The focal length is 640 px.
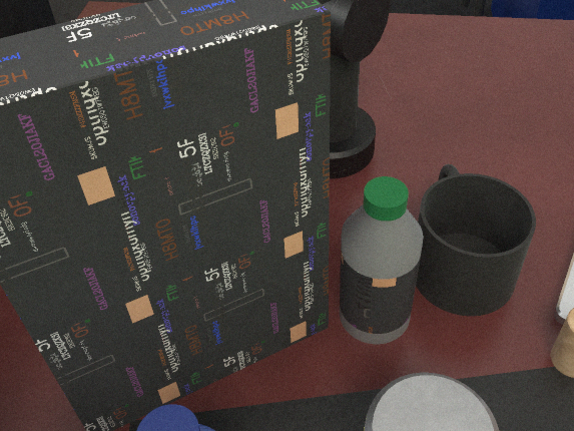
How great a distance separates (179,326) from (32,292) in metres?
0.108

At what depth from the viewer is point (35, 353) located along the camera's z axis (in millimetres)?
523

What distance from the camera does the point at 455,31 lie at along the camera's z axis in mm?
824

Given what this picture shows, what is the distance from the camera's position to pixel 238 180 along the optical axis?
14.39 inches

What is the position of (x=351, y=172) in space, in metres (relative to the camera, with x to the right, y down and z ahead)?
(0.064, -0.043, 0.637)

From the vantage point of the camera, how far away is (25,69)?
28.8cm

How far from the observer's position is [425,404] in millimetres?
358

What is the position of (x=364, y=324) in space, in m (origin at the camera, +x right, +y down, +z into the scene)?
(0.060, 0.084, 0.496)

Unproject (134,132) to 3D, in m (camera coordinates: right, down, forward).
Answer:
(-0.073, -0.040, 0.311)

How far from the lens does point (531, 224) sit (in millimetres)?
492

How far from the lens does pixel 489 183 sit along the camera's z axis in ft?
1.735

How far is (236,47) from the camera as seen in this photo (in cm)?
30.5

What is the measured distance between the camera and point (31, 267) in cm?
33.8
